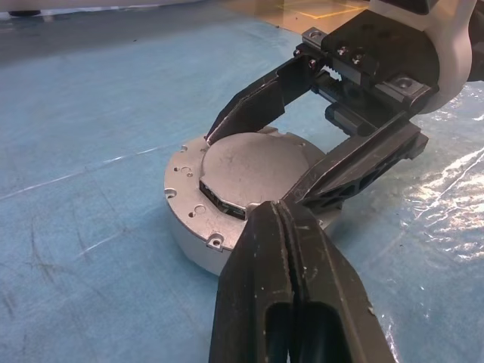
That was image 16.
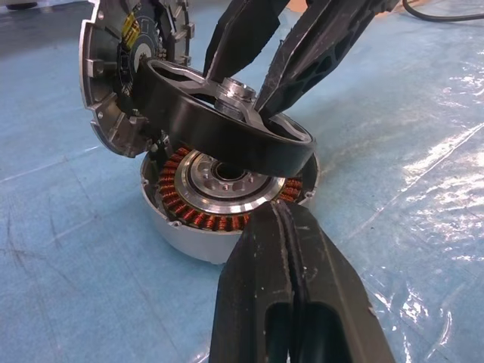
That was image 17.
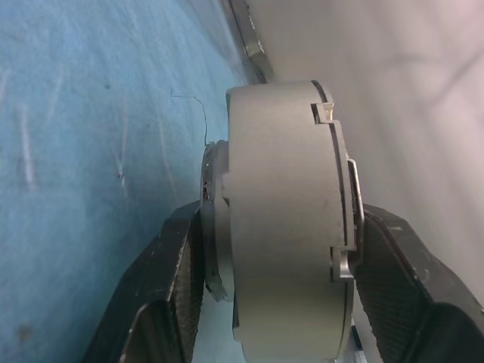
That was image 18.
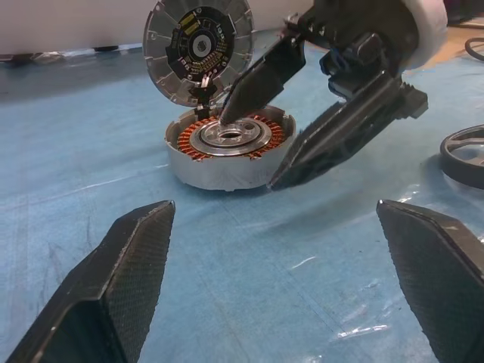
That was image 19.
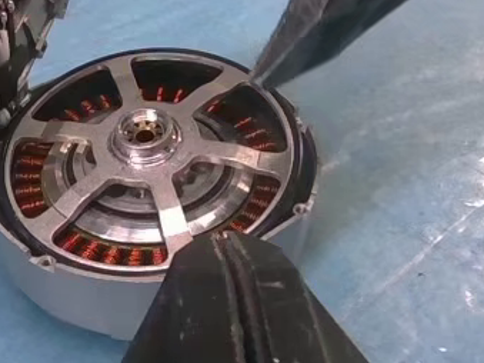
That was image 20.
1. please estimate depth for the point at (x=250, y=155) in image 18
approximately 77 mm
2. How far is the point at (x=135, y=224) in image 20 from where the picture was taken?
approximately 141 mm
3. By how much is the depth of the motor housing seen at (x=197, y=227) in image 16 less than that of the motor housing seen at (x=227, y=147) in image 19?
66 mm
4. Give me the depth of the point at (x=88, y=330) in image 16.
approximately 131 mm
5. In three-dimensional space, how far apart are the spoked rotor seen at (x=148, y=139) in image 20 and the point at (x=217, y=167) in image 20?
approximately 22 mm
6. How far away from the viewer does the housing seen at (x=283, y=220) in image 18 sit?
approximately 72 mm
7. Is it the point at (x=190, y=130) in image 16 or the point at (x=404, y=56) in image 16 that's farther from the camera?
the point at (x=190, y=130) in image 16
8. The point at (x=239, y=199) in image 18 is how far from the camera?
approximately 73 mm
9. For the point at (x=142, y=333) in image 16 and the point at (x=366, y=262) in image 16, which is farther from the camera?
the point at (x=366, y=262) in image 16
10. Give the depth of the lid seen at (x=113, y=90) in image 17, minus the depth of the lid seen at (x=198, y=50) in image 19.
-100 mm
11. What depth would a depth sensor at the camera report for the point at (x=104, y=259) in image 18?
approximately 83 mm
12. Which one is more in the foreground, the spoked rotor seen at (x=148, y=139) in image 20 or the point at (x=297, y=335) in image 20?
the point at (x=297, y=335) in image 20
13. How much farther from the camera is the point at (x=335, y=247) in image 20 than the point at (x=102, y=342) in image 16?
51 mm
